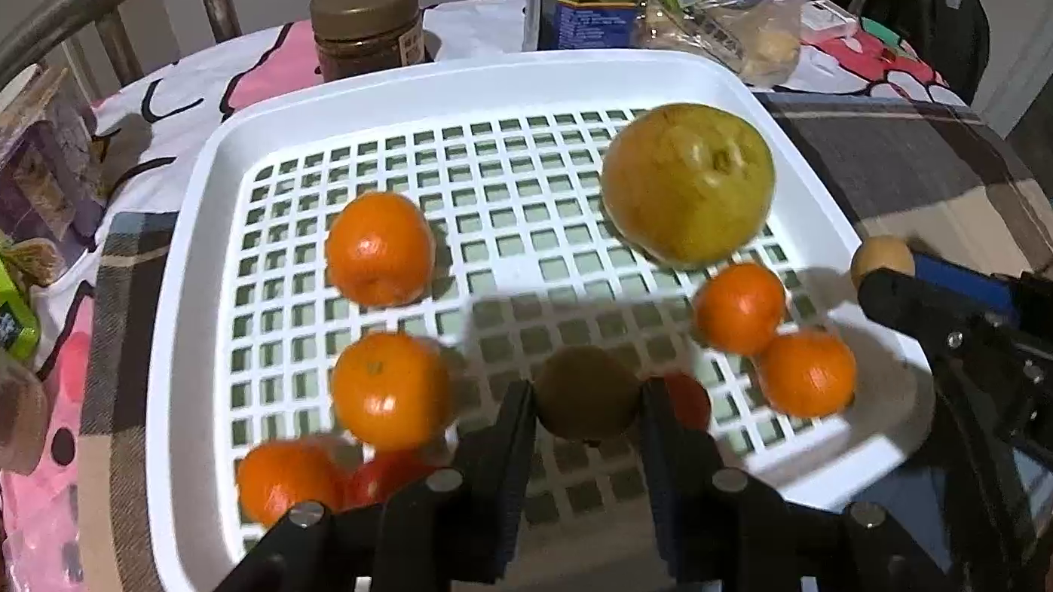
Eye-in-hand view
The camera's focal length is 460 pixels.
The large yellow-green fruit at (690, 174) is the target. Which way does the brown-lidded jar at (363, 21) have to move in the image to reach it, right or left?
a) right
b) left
a
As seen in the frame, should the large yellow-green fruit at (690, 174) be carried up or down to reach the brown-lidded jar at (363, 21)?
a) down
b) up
b
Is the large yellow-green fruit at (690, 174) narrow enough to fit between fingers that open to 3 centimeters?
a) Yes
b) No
b
